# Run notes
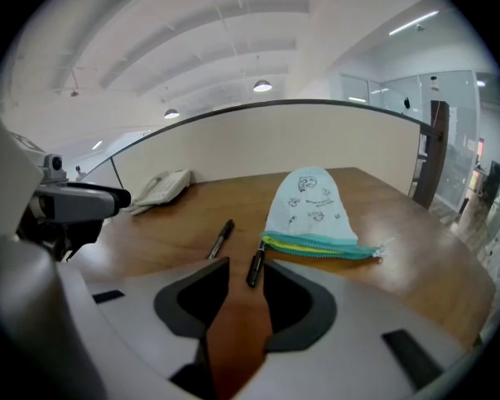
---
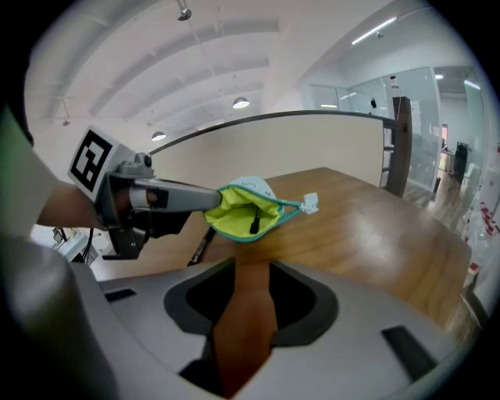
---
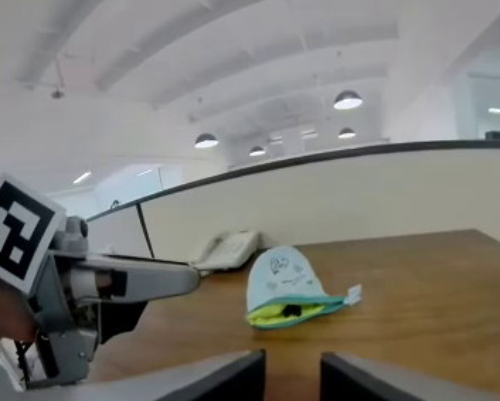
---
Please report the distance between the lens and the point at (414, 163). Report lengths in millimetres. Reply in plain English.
It's 516 mm away.

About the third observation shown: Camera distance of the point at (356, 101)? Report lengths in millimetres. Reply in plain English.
The depth is 3409 mm.

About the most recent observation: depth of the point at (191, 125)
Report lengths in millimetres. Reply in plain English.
Somewhere near 5387 mm.

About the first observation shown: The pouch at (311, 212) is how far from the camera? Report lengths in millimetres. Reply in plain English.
Its depth is about 184 mm.

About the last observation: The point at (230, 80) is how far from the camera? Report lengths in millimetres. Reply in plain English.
It's about 4162 mm away.

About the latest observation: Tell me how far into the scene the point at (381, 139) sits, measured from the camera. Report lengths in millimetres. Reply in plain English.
About 4277 mm.

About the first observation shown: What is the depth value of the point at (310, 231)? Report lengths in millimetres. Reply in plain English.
155 mm or so.

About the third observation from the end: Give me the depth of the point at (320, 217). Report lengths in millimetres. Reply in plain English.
Roughly 171 mm from the viewpoint.

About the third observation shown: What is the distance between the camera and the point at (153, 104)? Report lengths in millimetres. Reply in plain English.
The point at (153, 104) sits about 4502 mm away.

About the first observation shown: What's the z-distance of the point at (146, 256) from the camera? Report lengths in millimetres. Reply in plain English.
Roughly 182 mm.

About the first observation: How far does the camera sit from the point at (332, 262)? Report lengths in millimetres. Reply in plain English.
I'd estimate 137 mm.

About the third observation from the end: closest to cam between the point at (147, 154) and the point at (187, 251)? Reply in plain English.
Pretty sure it's the point at (187, 251).

